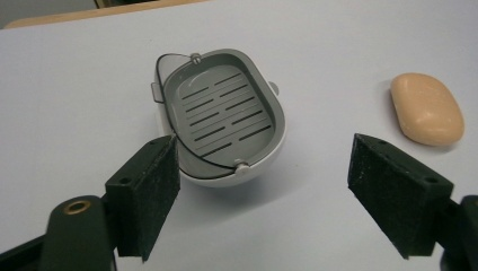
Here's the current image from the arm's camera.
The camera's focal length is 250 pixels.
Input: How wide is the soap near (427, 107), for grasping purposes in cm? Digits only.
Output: 6.1
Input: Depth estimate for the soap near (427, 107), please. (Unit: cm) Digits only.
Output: 22.4
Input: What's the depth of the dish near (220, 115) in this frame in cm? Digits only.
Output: 19.9
